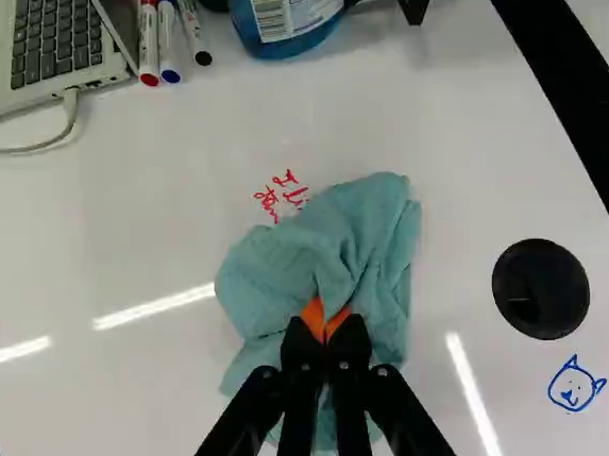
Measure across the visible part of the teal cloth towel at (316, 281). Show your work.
True size ≈ 16.2 cm
Edge pixels: (218, 299), (409, 265)
Apparent size = √((409 - 218)² + (299 - 265)²) = 194 px
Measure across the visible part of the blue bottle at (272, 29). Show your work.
True size ≈ 9.5 cm
Edge pixels: (236, 29), (333, 29)
Apparent size = 333 - 236 = 97 px
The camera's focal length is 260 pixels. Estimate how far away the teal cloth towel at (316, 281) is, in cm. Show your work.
Depth = focal length × true size / apparent size = 260 × 16.2 / 194 = 21.7 cm
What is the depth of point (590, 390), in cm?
21.2
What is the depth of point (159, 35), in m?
0.255
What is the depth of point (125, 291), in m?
0.226
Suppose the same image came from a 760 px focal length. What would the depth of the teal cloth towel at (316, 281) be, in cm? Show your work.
Depth = focal length × true size / apparent size = 760 × 16.2 / 194 = 63.5 cm
